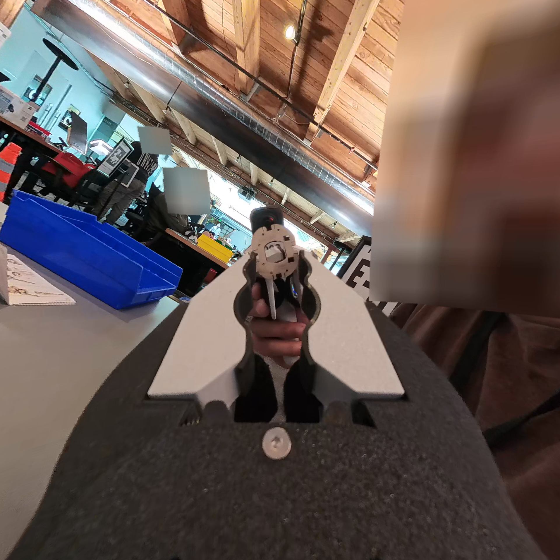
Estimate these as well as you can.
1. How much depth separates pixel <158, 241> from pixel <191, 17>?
149 cm
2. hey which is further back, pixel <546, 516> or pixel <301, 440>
pixel <546, 516>
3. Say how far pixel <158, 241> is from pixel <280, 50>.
316 cm
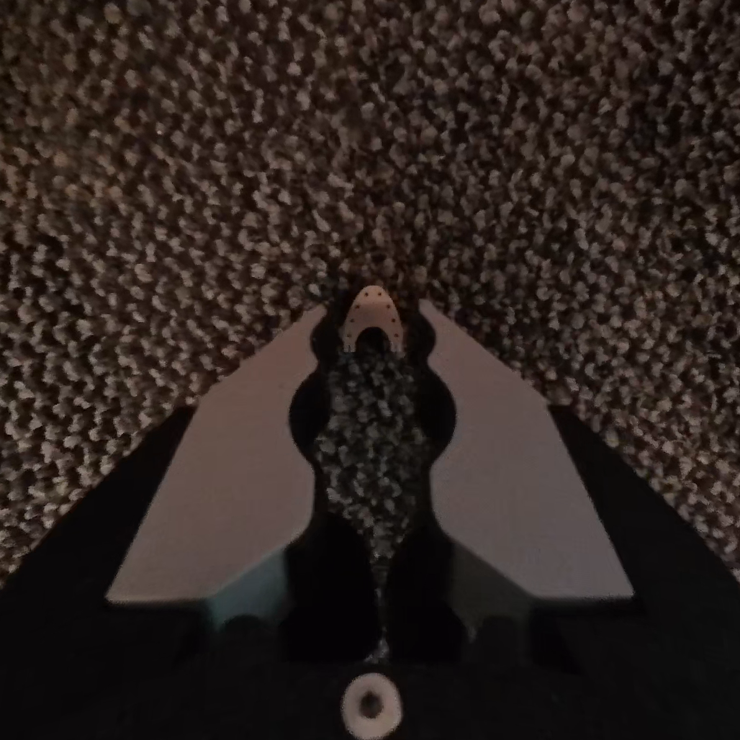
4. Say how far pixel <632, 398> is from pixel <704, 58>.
11 cm
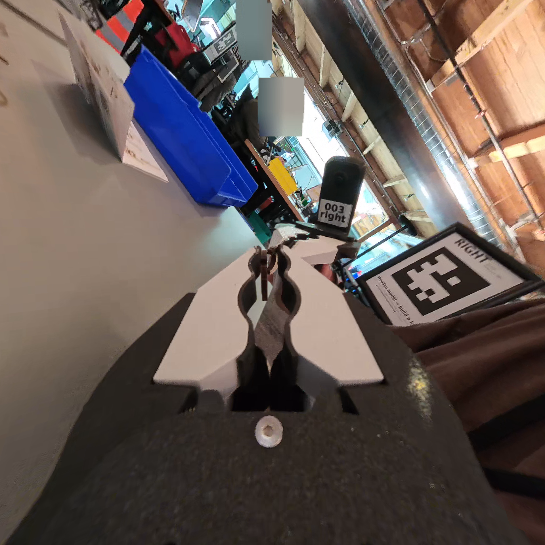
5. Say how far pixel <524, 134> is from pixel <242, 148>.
339 cm
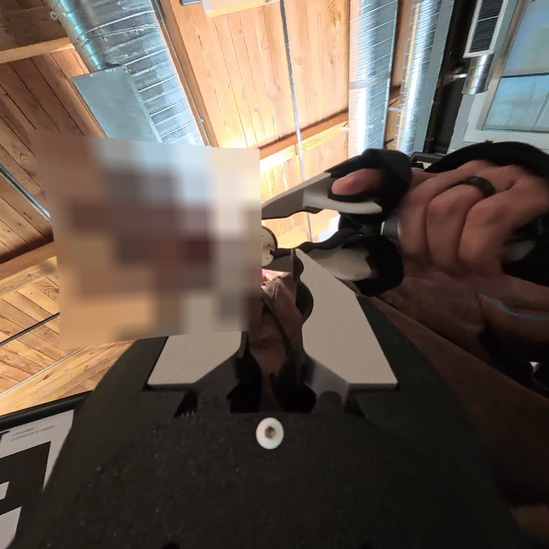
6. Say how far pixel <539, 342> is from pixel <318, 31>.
348 cm
